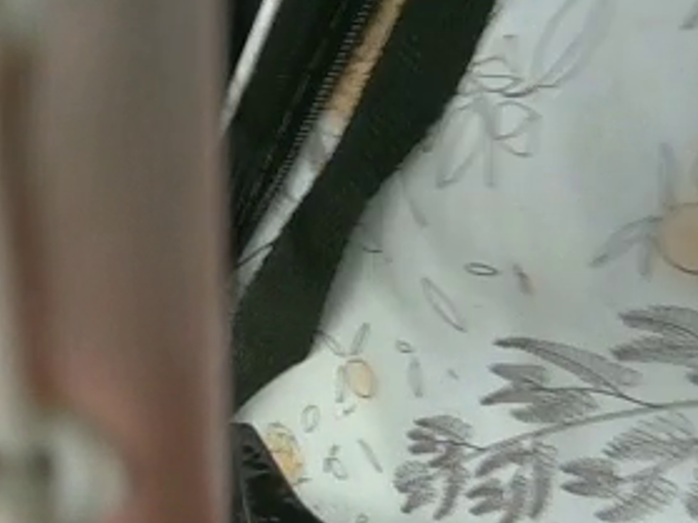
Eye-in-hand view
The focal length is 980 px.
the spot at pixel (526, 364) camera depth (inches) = 7.2
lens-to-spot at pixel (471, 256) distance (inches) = 7.3
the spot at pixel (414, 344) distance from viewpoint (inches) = 8.0
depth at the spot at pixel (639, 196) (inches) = 6.2
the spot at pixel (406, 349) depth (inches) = 8.1
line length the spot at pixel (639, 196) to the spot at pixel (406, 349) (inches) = 2.5
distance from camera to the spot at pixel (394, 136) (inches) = 7.5
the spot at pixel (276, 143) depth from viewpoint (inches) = 8.3
